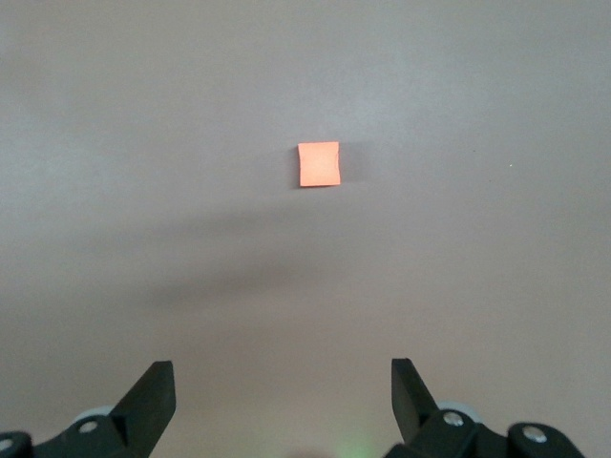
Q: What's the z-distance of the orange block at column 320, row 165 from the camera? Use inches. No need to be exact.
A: 22 inches
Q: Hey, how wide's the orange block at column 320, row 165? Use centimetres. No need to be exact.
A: 6 centimetres
